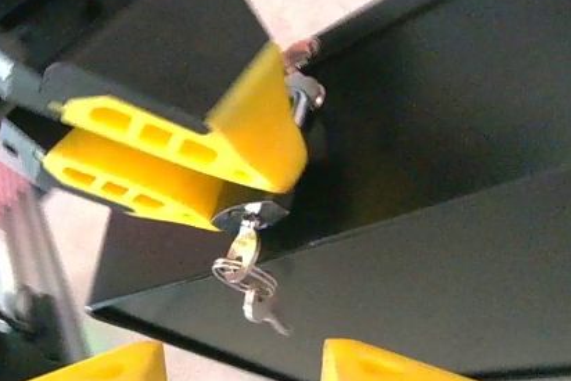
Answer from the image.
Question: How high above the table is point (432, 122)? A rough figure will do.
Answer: 8 in

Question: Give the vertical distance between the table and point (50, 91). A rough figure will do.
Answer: 11 in

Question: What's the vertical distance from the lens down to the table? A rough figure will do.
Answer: 12 in

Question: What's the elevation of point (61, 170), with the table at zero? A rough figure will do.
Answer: 9 in

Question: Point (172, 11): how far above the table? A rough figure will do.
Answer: 10 in

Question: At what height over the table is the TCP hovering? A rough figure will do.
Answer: 9 in

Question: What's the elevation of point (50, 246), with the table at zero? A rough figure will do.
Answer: 0 in

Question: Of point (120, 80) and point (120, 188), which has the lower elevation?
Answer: point (120, 188)

